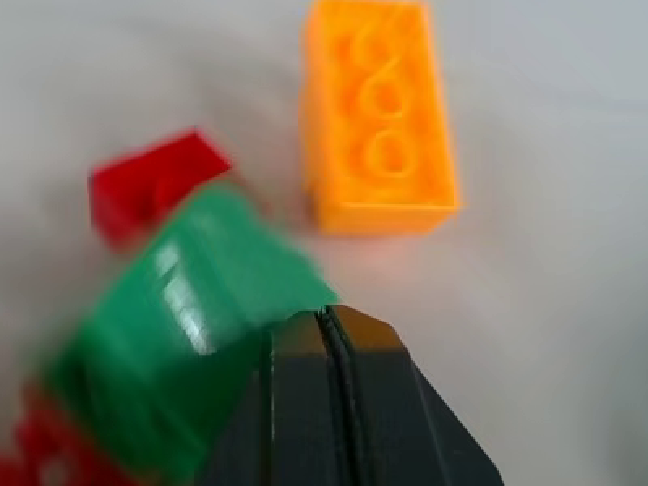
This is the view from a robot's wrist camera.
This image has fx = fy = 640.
How far into the scene is the orange brick seen at column 376, row 110, counting from the camera?
Approx. 6.0 inches
Report the point-to-point distance between the spot at pixel column 99, row 349 and the orange brick seen at column 376, row 110.
Approx. 3.5 inches
So how far away from us is the green block seen at column 175, row 337 in this picture?
Approx. 3.8 inches
Checking: how far is the green block seen at column 175, row 337 from the spot at pixel column 371, row 444?
Approx. 1.7 inches
